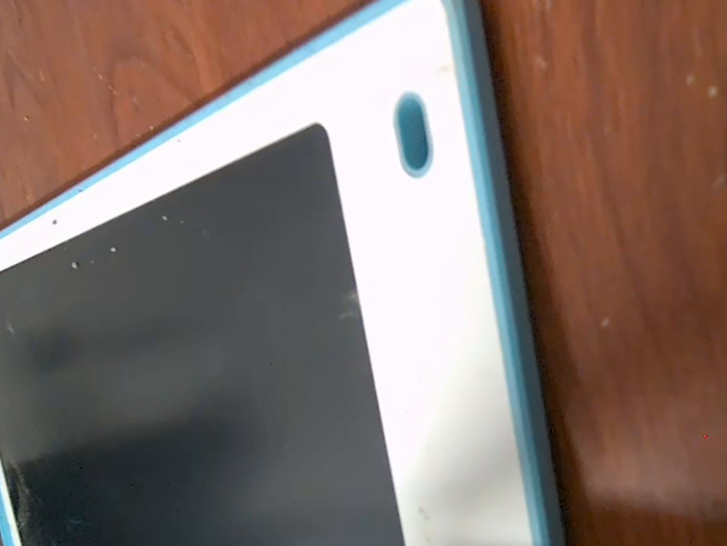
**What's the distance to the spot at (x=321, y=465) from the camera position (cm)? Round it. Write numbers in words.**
twelve centimetres

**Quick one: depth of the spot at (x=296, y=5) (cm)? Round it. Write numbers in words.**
twelve centimetres

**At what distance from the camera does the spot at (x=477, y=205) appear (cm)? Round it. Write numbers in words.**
nine centimetres

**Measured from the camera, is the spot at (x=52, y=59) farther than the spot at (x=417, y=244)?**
yes

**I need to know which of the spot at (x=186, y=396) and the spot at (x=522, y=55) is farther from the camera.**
the spot at (x=186, y=396)

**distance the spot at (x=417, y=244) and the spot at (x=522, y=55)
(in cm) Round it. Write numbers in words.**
three centimetres

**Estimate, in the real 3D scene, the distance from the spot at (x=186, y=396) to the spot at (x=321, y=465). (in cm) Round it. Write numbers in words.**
five centimetres

